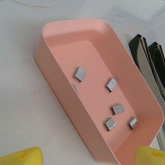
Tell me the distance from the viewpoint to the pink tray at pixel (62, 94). That's 17.5 centimetres.
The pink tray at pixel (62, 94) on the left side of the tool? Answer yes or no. Yes
